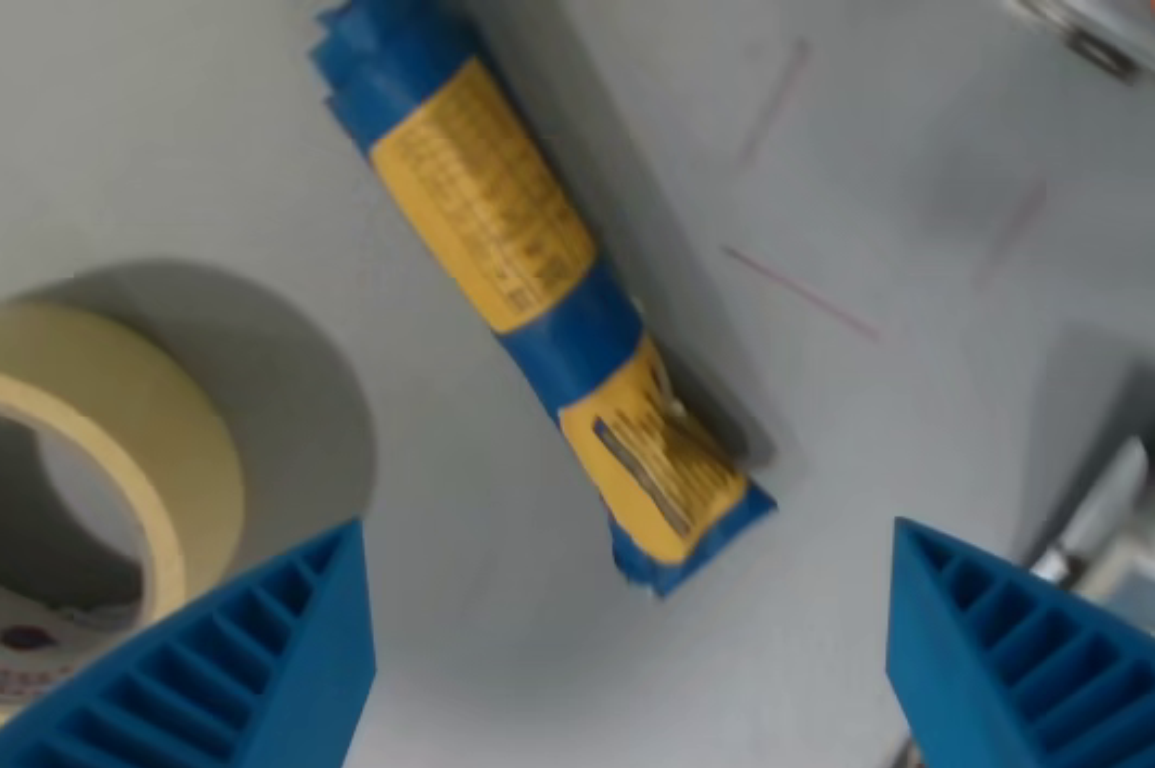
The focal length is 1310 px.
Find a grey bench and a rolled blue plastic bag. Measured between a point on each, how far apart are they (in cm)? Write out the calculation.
Grey bench: at (654, 695), depth ~ 37.2 cm
Rolled blue plastic bag: at (539, 283), depth ~ 28.9 cm
Offset across the image ~ 10.5 cm
Depth offset = 37.2 - 28.9 = 8.3 cm
Straight-line distance = sqrt(offset across the image**2 + depth offset**2) = sqrt(10.5**2 + 8.3**2) = 13.4 cm
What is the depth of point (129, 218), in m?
0.318
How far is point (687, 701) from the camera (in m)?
0.373
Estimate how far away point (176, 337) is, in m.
0.330
